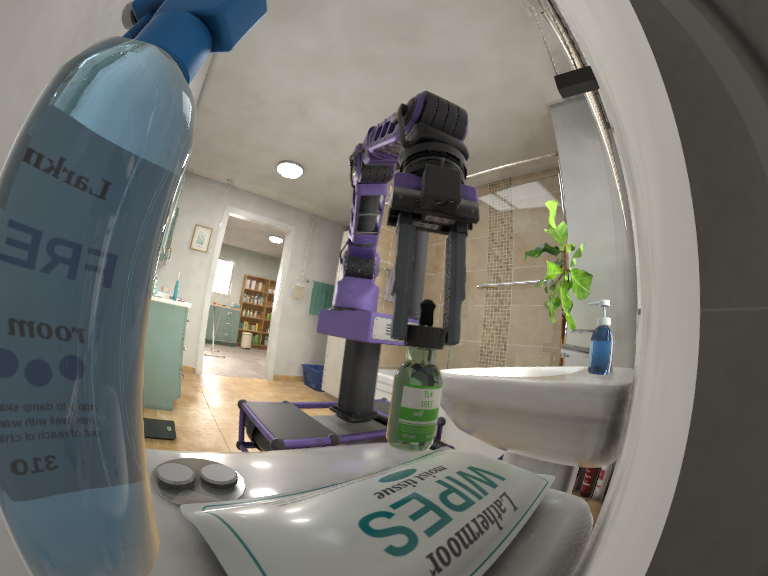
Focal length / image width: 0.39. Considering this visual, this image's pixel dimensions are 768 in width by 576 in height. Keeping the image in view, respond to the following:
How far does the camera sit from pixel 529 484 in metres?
0.12

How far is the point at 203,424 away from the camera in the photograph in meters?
1.67

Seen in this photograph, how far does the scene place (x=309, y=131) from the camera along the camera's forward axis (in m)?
2.21

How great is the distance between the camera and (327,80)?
5.281ft

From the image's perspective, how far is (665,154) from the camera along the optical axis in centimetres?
1.4

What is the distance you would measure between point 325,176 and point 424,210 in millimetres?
3043

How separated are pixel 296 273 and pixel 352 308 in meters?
3.30

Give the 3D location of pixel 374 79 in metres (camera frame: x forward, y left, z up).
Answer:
(1.581, 0.061, 1.342)

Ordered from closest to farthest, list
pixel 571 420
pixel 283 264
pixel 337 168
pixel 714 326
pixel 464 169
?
1. pixel 714 326
2. pixel 464 169
3. pixel 571 420
4. pixel 337 168
5. pixel 283 264

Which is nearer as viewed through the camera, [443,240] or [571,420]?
[571,420]

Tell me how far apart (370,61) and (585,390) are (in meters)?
1.90

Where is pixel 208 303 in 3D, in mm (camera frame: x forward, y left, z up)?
(3116, 2099, -185)

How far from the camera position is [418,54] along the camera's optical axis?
133.1cm

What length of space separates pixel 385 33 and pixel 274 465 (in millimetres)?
1832

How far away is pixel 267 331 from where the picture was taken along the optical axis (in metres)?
7.16

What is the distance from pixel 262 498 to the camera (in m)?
0.10

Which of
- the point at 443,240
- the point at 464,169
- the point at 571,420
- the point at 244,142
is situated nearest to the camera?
the point at 464,169

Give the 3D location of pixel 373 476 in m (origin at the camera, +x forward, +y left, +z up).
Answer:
(0.115, 0.005, -0.085)

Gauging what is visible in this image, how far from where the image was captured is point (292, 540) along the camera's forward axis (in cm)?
6.1

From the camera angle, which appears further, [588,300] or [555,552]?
[588,300]

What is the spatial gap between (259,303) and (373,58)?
646.5cm

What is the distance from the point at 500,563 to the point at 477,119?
2.28 meters

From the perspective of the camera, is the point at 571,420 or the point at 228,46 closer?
the point at 228,46
